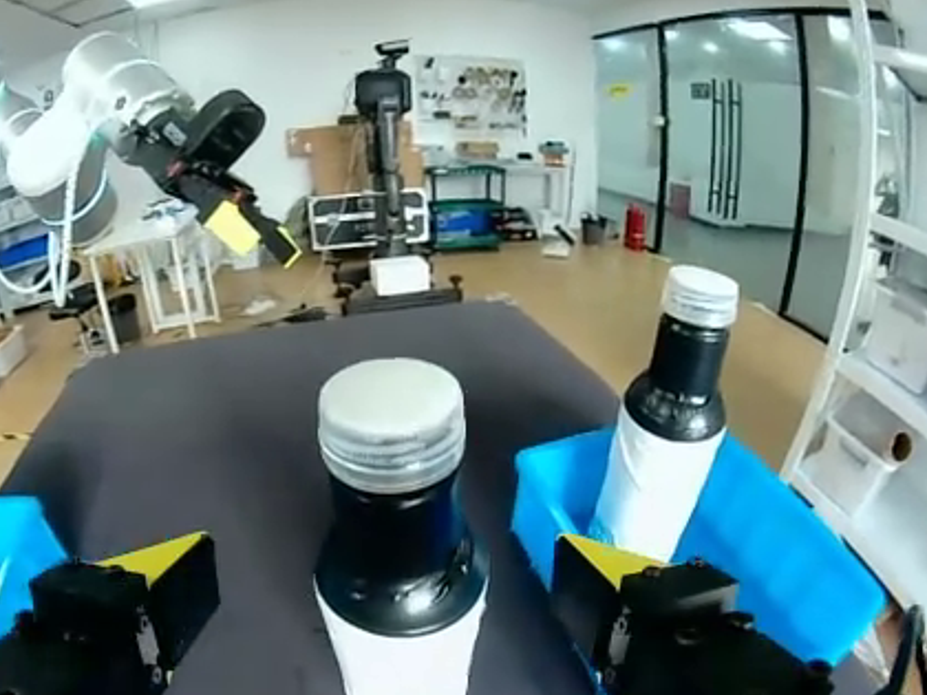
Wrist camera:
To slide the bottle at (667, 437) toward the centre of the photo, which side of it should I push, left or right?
right
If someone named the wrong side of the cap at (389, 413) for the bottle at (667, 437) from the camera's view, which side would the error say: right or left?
left
